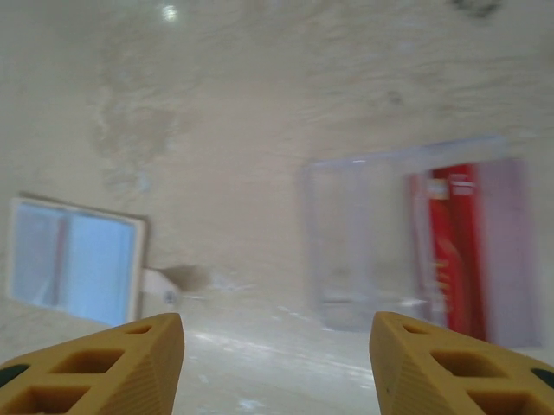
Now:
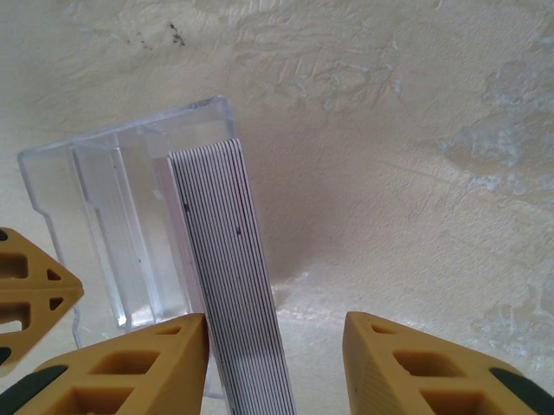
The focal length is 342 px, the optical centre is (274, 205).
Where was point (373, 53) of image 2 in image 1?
[547, 117]
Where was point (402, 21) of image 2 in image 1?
out of view
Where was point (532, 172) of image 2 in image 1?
out of view
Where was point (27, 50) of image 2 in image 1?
[277, 102]
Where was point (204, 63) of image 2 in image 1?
[415, 118]
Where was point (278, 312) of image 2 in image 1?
hidden
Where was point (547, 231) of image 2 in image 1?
out of view
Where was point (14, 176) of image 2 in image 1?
[244, 187]
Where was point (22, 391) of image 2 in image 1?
on the gripper
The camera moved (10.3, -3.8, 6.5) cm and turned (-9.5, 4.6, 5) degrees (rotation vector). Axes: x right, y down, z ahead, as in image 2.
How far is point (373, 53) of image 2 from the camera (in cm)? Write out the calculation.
Same point in image 1: (547, 117)
Lens distortion: small
Corrected for the turn = (547, 117) rotated by (9.5, -4.6, -5) degrees = (509, 38)
Shift in x = 509 - 373 = 136 px
Pixels from centre = 509 - 274 = 235 px
Depth = (focal length × move right - pixels from centre × move ahead) / shift = (342 × 10.3 - 235 × 6.5) / 136 = (3522.6 - 1527.5) / 136 = 1995.1 / 136 = 14.7 cm
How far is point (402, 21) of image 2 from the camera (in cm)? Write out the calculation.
Same point in image 1: out of view, so can't triangulate
Depth by eye ≈ 13.7 cm
